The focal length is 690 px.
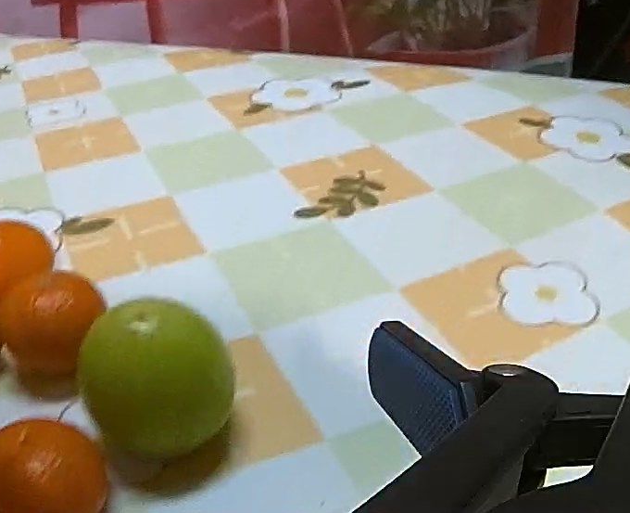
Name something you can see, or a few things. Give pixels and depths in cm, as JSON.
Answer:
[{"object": "green apple", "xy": [155, 389], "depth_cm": 17.7}]

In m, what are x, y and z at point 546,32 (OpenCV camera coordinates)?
(0.451, -0.401, 1.211)

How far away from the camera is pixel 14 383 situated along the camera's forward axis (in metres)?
0.223

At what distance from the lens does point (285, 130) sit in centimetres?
38.2

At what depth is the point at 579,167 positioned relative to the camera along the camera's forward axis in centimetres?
33.3

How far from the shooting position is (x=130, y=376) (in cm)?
17.7

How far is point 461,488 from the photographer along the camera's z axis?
7.3 cm

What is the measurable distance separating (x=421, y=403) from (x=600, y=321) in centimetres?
15.5

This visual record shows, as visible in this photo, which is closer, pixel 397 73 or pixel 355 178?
pixel 355 178

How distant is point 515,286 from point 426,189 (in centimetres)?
8.0

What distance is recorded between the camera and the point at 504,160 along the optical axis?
34.2 centimetres

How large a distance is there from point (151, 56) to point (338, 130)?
204 millimetres

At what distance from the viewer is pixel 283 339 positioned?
0.243m

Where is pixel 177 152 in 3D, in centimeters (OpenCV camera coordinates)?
(-7.4, -5.6, 36.6)

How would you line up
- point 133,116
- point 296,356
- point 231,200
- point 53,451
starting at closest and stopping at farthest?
point 53,451 < point 296,356 < point 231,200 < point 133,116

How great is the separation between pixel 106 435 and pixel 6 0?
2.730 feet

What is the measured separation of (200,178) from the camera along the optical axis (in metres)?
0.341

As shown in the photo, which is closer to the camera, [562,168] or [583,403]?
[583,403]
